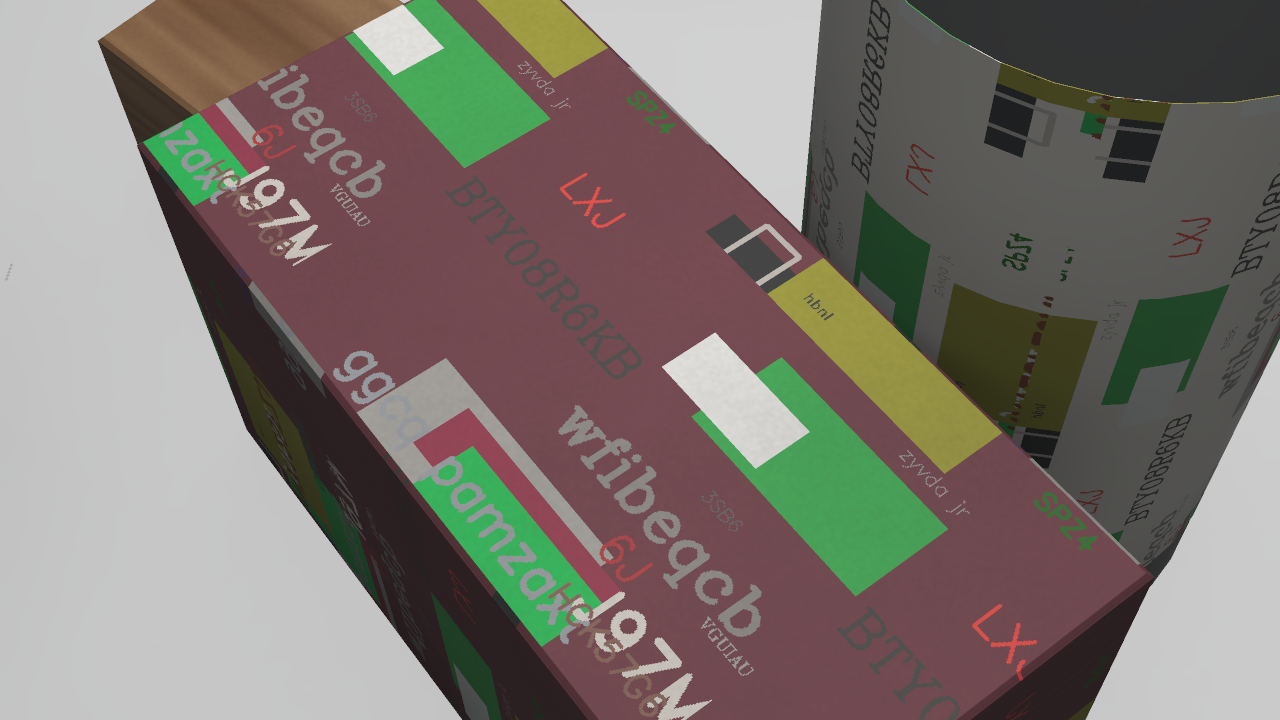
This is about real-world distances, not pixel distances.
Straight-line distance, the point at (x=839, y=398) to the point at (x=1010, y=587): 3.2 centimetres.
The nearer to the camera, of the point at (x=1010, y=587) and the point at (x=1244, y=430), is the point at (x=1010, y=587).
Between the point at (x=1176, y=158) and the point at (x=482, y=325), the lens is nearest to the point at (x=1176, y=158).
